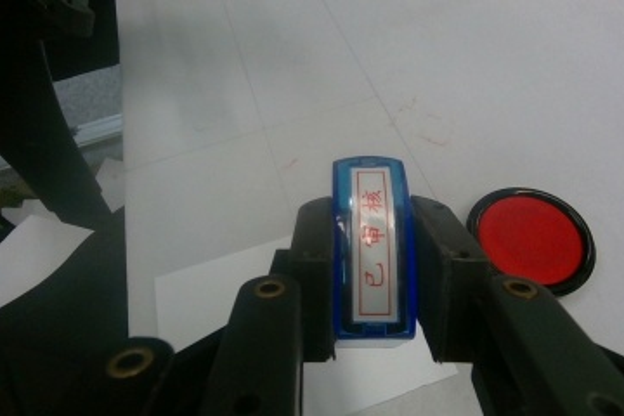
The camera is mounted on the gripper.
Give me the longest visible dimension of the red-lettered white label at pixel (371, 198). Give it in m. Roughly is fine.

around 0.04 meters

